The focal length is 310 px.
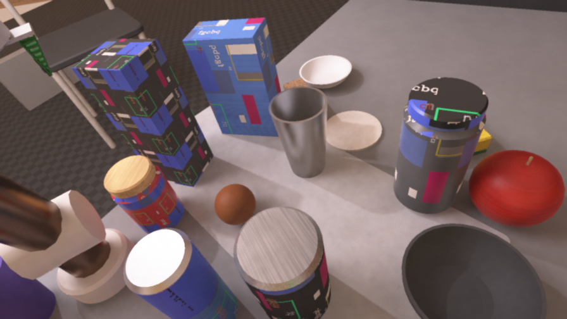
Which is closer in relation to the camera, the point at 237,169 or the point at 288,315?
the point at 288,315

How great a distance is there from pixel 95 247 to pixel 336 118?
368 mm

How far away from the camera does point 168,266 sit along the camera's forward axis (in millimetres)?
226

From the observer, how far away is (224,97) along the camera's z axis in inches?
18.20

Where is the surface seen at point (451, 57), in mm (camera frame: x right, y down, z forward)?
(304, -185, 564)

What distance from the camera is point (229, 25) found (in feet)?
1.35

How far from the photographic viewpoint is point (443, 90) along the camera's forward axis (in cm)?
28.7

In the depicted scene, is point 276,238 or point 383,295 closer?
point 276,238

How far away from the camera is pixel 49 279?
39.3 centimetres

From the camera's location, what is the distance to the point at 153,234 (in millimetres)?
247

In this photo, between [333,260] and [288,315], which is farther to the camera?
[333,260]

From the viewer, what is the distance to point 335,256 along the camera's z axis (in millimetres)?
348

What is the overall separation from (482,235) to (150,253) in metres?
0.30

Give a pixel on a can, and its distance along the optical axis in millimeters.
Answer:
(284, 263), 237 millimeters

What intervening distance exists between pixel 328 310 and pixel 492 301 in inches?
5.94

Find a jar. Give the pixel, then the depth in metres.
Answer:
(438,142), 0.277 metres

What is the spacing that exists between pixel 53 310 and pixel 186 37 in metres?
0.37

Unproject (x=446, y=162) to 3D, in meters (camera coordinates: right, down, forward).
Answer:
(0.153, 0.003, 0.293)

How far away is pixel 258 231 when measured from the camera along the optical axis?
25.9cm

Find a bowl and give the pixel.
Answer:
(325, 71)
